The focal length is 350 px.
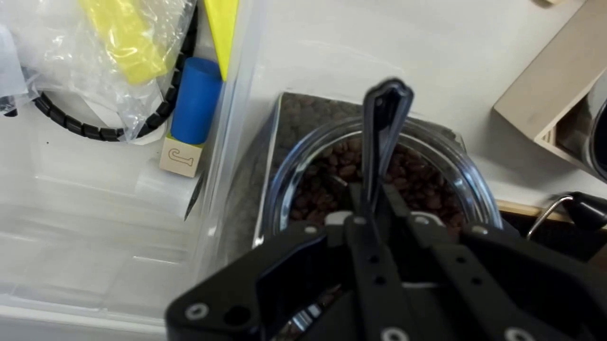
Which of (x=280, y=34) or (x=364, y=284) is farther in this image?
(x=280, y=34)

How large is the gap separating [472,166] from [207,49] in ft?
0.670

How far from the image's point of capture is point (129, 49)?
234 mm

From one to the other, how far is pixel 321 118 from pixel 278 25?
0.100 meters

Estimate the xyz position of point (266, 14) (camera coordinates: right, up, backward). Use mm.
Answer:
(-29, 118, -258)

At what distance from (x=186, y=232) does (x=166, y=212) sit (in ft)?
0.107

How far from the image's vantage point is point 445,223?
215mm

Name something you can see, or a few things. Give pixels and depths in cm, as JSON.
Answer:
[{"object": "spoon", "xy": [387, 111], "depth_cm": 14.1}, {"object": "bottle", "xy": [296, 111], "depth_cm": 21.2}]

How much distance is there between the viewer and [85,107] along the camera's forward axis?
0.290 metres

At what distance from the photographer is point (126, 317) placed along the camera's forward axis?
0.307 metres

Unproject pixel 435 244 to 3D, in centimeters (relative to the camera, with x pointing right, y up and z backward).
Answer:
(3.9, -2.2, -10.6)

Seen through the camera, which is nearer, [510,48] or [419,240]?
[419,240]

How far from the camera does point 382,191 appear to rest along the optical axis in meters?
0.160

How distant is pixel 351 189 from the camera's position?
15.9cm

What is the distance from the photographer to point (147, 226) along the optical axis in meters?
0.373

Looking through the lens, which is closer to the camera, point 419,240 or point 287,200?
point 419,240

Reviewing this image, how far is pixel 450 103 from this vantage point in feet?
0.998

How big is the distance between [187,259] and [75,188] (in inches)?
5.11
